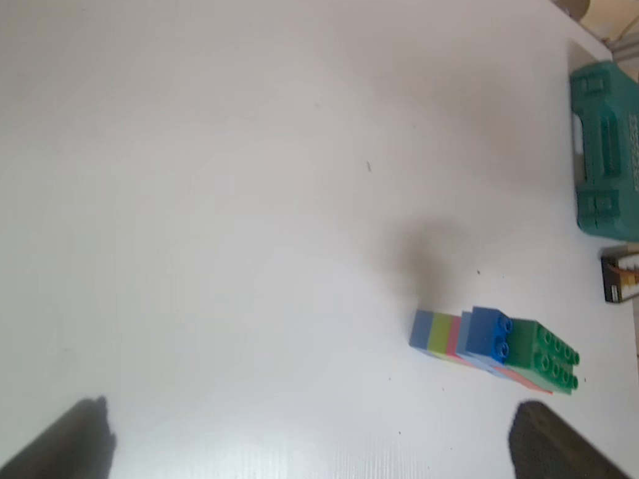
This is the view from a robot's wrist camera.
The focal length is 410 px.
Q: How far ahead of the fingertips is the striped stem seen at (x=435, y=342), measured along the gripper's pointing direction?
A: Around 0.195 metres forward.
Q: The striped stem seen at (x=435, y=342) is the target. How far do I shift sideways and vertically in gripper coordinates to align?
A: Aligning the claw with the striped stem seen at (x=435, y=342) in the gripper's own frame takes 0.105 metres to the right and 0.180 metres down.
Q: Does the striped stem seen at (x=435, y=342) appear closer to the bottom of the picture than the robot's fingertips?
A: No.
